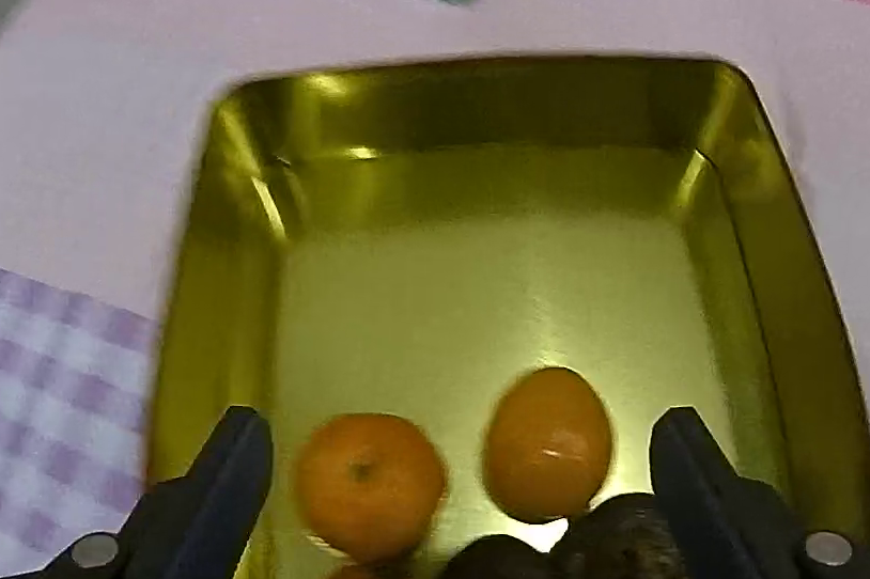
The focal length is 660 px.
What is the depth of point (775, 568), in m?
0.069
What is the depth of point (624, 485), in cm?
17.9
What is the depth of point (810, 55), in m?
0.267
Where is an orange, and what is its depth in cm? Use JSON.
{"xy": [550, 437], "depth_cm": 15.9}
